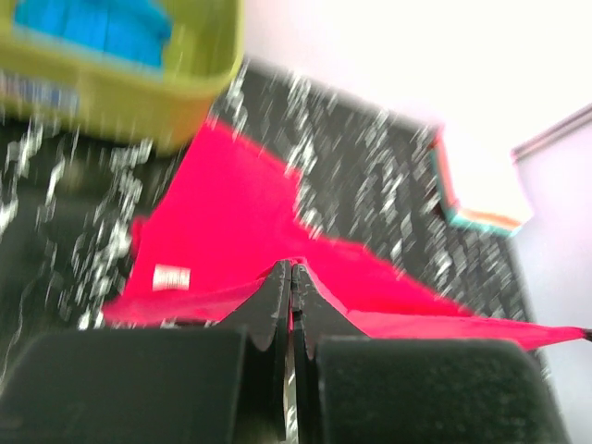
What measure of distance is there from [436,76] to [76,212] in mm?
708

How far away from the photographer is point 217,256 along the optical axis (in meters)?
0.521

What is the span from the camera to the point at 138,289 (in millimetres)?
457

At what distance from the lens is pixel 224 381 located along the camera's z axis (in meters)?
0.034

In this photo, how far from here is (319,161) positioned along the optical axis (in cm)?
69.4

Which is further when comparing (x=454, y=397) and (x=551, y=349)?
(x=551, y=349)

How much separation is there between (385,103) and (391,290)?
0.435m

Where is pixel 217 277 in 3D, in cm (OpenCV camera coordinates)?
(-11.2, 7.3, 51.0)

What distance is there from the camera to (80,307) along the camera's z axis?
42.1cm

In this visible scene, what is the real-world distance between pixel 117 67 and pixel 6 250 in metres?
0.244

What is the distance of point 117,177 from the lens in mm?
501

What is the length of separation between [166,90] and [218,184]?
0.187m

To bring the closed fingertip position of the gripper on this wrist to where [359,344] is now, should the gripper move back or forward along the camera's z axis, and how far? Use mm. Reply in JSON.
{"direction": "back", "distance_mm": 115}

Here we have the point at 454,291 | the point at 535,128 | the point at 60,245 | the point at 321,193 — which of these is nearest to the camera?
the point at 60,245

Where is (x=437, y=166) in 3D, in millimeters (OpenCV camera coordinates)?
(334, -142, 859)

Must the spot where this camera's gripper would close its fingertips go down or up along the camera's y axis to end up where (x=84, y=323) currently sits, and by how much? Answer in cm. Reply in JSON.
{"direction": "down", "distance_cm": 9.5}

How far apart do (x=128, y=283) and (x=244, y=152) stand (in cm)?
28.4

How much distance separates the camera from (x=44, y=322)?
15.75 inches

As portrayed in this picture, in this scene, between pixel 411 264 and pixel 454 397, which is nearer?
pixel 454 397

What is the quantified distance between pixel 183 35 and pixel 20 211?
382 millimetres

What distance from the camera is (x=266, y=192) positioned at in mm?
604

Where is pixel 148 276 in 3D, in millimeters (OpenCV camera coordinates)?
(-194, 66, 469)

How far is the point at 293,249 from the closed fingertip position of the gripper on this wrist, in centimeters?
43.7

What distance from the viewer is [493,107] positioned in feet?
2.749

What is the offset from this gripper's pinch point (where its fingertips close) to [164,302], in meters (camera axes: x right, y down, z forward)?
(-0.169, 0.079, 0.312)

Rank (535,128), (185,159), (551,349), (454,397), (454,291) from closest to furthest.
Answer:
(454,397)
(185,159)
(454,291)
(551,349)
(535,128)

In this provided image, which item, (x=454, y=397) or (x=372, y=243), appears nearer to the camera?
(x=454, y=397)
